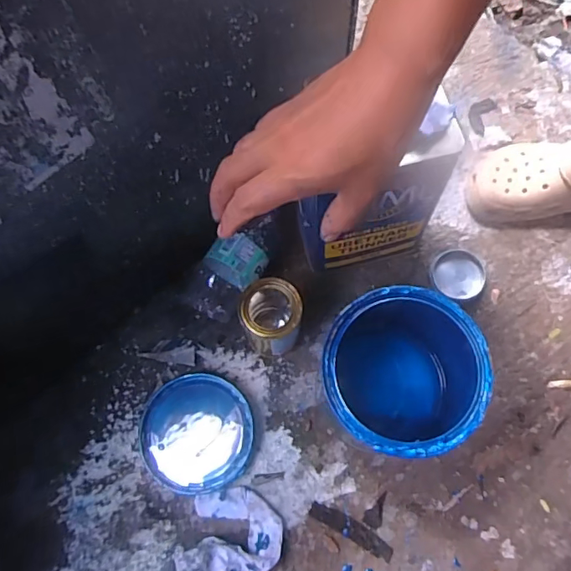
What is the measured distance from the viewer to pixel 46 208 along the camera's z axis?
42.3 centimetres

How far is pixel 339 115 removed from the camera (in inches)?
11.75

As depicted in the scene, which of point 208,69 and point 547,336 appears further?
point 547,336

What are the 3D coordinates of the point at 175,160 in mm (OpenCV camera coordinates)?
(-110, -125, 501)

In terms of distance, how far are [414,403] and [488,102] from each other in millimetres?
509

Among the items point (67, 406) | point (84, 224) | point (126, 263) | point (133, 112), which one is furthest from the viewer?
point (67, 406)

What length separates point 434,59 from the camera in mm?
272

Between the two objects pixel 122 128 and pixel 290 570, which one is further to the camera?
pixel 290 570

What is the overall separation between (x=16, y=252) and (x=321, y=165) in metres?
0.293

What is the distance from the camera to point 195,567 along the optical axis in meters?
0.585

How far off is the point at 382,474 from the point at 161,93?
0.511 meters

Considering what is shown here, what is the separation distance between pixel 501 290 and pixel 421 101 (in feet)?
1.618

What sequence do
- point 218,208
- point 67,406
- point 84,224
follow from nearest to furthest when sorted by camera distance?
point 218,208 → point 84,224 → point 67,406

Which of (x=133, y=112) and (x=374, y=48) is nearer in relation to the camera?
(x=374, y=48)

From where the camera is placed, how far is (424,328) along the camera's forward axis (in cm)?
67.4

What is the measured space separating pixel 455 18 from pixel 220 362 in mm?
522

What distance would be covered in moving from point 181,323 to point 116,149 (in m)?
0.324

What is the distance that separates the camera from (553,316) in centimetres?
69.3

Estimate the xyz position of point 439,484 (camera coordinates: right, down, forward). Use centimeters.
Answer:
(19.6, 25.3, 62.3)

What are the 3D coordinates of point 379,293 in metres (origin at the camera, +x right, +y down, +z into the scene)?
(0.095, 0.008, 0.497)

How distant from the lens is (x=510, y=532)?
60.2 centimetres

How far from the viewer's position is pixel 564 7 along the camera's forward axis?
89.0 centimetres

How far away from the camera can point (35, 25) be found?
31.4 centimetres
